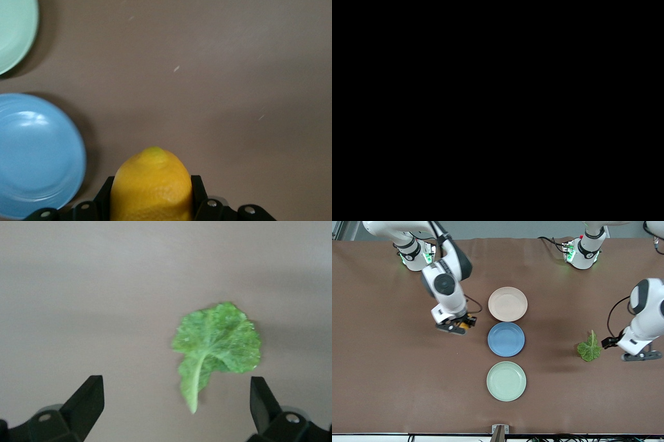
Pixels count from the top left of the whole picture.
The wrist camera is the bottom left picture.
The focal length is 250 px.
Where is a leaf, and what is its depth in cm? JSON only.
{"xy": [218, 345], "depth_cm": 37.1}
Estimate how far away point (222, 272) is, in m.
0.369
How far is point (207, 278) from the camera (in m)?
0.372
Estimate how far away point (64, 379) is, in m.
0.424
